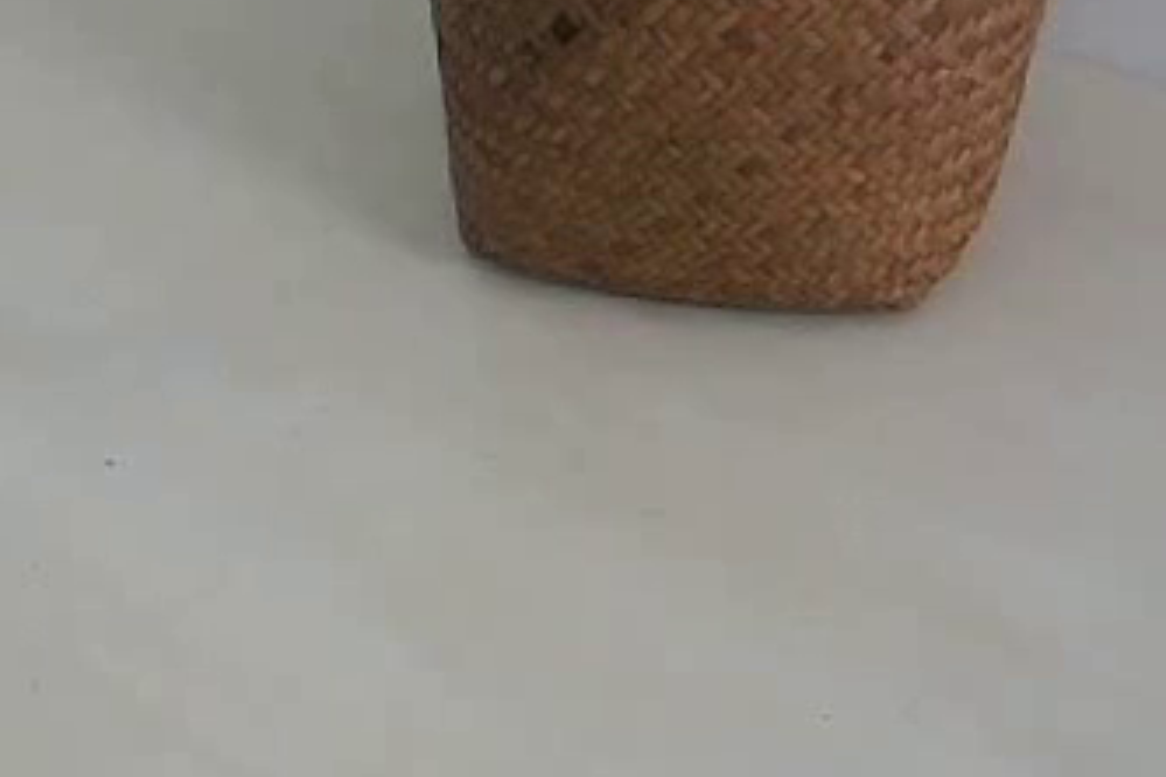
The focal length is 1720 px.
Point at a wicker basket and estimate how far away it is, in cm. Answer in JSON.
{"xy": [744, 1], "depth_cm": 49.3}
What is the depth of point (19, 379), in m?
0.576
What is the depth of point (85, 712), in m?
0.468
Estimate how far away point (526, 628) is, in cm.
48.4
